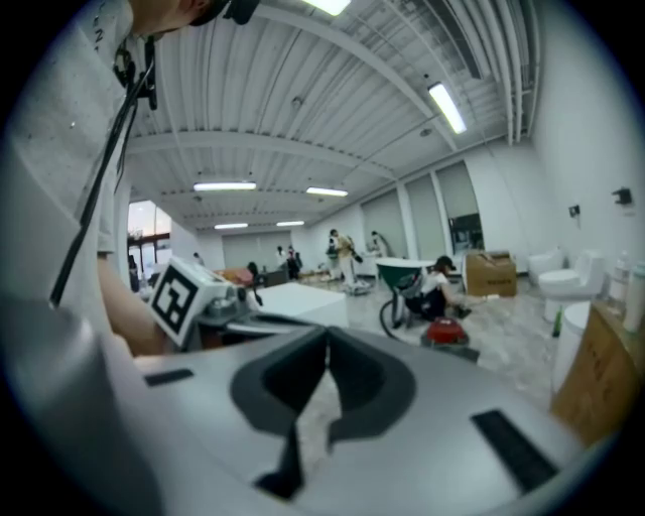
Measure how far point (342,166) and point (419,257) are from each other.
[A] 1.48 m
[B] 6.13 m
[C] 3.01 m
C
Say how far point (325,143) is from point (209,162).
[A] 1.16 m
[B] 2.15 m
B
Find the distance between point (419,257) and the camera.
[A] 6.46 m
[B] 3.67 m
B
